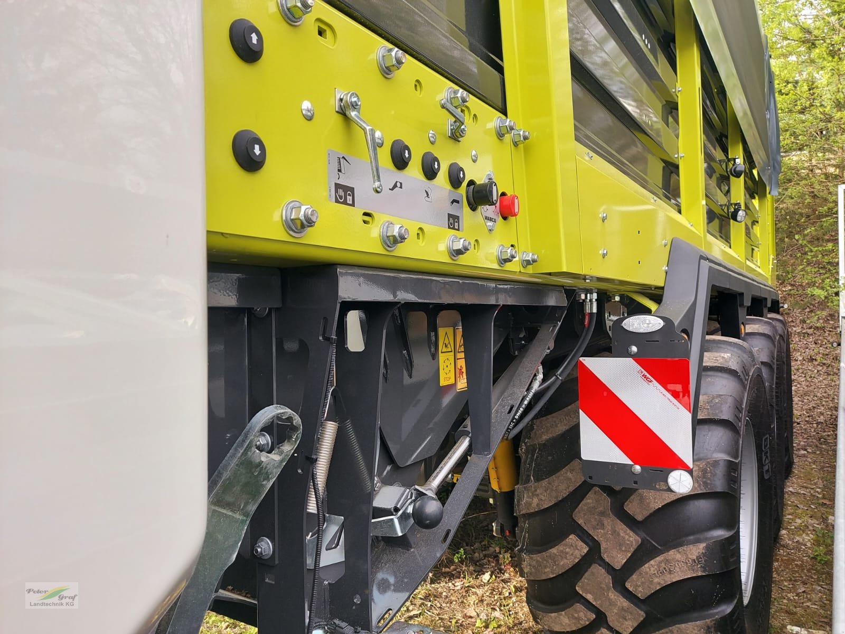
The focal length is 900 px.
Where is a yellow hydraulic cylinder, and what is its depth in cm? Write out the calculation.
Position in the image: (503, 467)
Endpoints: (501, 492), (506, 439)
Apparent size = √((506 - 501)² + (492 - 439)²) = 53 px
Physical size ≈ 18.5 cm
Depth = focal length × physical size / apparent size = 900 × 18.5 / 53 = 314.2 cm
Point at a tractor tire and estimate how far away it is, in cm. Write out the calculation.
Position in the image: (775, 381)
Endpoints: (764, 319), (777, 537)
Apparent size = √((777 - 764)² + (537 - 319)²) = 218 px
Physical size ≈ 98.4 cm
Depth = focal length × physical size / apparent size = 900 × 98.4 / 218 = 406.2 cm
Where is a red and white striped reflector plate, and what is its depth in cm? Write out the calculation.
Position in the image: (636, 411)
Endpoints: (578, 374), (691, 447)
Apparent size = √((691 - 578)² + (447 - 374)²) = 135 px
Physical size ≈ 33.1 cm
Depth = focal length × physical size / apparent size = 900 × 33.1 / 135 = 220.7 cm
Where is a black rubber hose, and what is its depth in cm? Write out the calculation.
Position in the image: (559, 374)
Endpoints: (509, 438), (595, 314)
Apparent size = √((595 - 509)² + (438 - 314)²) = 151 px
Physical size ≈ 42.6 cm
Depth = focal length × physical size / apparent size = 900 × 42.6 / 151 = 253.9 cm
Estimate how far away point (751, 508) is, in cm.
317.4
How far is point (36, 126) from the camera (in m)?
1.162
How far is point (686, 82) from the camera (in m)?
3.088
